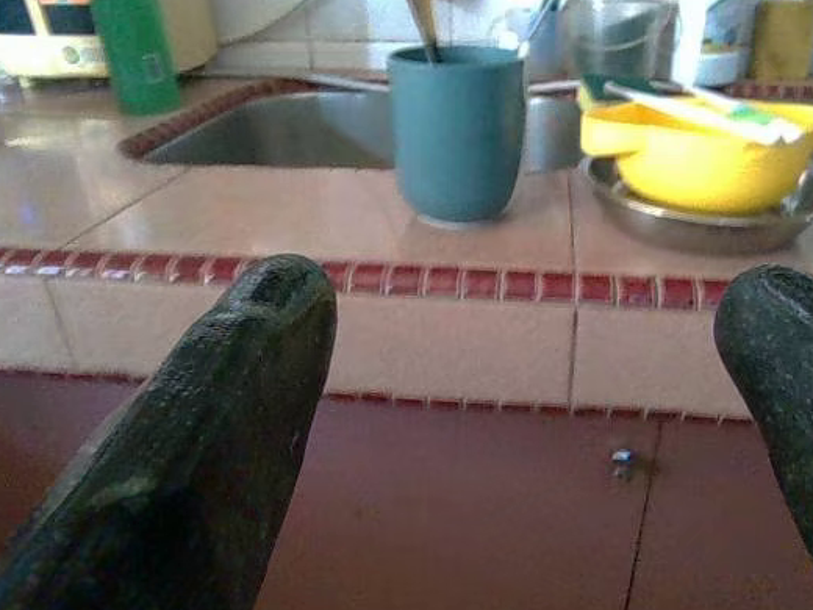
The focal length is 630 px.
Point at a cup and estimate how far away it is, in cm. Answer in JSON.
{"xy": [457, 108], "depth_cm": 32.7}
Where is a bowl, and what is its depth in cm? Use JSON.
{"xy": [687, 166], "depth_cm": 32.0}
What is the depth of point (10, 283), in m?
0.341
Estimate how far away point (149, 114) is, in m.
0.616
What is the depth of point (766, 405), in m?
0.086
